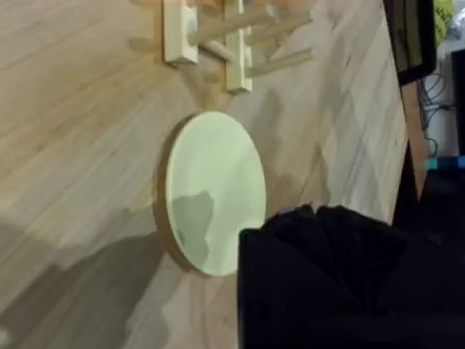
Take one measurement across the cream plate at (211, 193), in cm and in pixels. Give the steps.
True size ≈ 11.5 cm
Edges: (197, 269), (232, 117)
Size in pixels = sqrt((232 - 197)^2 + (269 - 117)^2) = 156 px
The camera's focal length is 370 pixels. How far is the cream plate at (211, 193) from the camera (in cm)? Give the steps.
Depth = focal length * true size / size in pixels = 370 * 11.5 / 156 = 27.3 cm
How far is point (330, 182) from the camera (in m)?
0.465
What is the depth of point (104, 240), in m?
0.190
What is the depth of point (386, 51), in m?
0.775
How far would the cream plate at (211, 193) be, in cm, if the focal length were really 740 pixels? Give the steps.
Depth = focal length * true size / size in pixels = 740 * 11.5 / 156 = 54.6 cm
